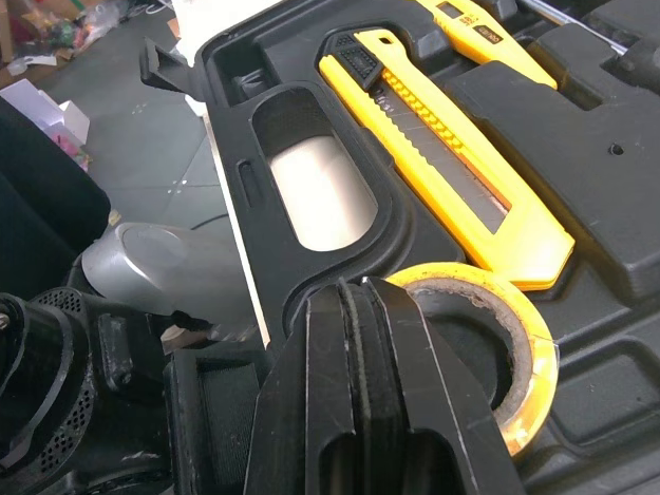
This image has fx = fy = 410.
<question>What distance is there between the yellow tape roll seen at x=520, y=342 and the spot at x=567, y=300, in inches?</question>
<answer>Roughly 0.8 inches.</answer>
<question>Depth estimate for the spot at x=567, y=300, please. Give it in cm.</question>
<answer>About 9.3 centimeters.</answer>
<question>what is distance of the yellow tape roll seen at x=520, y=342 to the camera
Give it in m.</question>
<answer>Estimated at 0.083 meters.</answer>
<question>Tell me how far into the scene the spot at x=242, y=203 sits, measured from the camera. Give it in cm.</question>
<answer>Approximately 13.4 centimeters.</answer>
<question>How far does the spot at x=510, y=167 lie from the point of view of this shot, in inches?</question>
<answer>Roughly 4.4 inches from the viewpoint.</answer>
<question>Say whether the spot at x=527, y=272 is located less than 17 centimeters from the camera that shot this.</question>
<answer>yes</answer>
